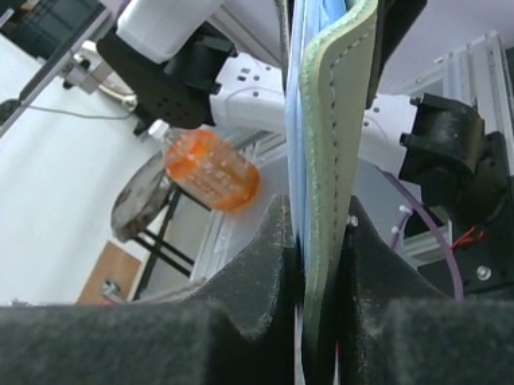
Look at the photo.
Operator: Tell me the sideways offset of the card holder at (x=334, y=73) relative to the end effector. In m, please.
Robot: Right 0.003 metres.
Operator: What depth does the camera see the card holder at (x=334, y=73) at, in m?
Robot: About 0.083 metres.
